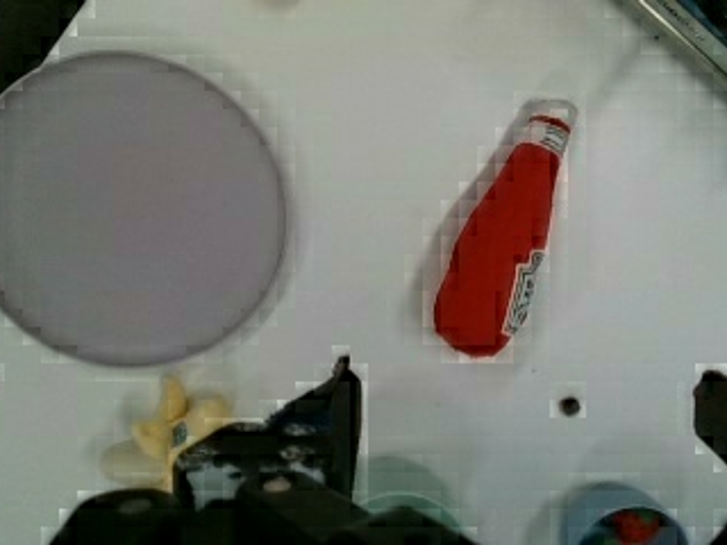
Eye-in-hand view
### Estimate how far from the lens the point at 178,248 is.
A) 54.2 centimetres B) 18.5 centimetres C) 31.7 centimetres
A) 54.2 centimetres

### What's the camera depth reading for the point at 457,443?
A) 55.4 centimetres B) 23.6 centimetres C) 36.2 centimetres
A) 55.4 centimetres

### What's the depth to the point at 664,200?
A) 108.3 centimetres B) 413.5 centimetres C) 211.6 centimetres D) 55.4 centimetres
D) 55.4 centimetres

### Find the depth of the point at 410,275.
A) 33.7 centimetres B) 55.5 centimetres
B) 55.5 centimetres

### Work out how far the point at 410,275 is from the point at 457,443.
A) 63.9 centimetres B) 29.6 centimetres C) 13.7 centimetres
C) 13.7 centimetres

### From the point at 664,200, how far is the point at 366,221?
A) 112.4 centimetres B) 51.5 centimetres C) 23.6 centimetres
C) 23.6 centimetres

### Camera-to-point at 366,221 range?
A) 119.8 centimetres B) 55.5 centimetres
B) 55.5 centimetres

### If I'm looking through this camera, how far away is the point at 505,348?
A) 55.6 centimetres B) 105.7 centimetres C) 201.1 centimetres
A) 55.6 centimetres

